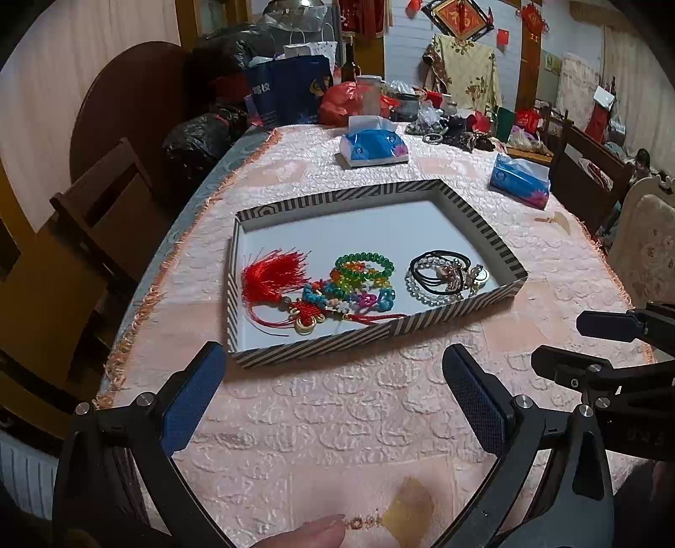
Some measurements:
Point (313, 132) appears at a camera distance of 68 centimeters.
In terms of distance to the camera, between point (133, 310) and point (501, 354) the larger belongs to point (133, 310).
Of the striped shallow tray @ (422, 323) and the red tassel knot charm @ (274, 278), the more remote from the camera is the red tassel knot charm.
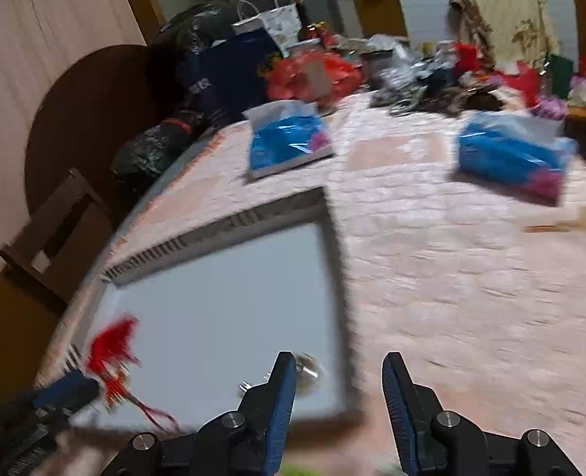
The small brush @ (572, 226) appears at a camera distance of 20 centimeters.
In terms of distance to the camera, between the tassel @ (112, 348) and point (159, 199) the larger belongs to point (159, 199).
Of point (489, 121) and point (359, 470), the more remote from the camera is point (489, 121).
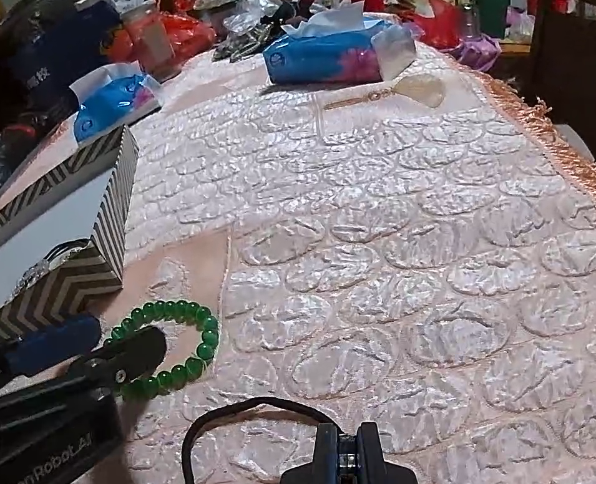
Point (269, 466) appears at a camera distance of 12 centimeters.
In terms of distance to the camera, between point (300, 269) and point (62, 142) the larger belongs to point (62, 142).
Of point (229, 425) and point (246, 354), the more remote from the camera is point (246, 354).
